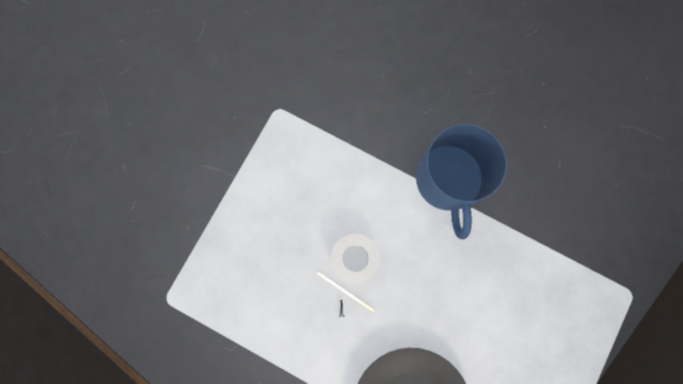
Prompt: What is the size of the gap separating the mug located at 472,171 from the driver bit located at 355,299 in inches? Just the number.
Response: 5.2

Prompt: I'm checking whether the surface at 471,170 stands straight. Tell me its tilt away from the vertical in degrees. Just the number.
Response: 90

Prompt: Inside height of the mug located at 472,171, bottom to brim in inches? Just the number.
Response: 3.4

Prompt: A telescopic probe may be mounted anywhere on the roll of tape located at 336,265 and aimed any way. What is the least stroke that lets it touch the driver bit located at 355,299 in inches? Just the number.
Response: 0.3

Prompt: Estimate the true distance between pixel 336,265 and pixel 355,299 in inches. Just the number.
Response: 1.9

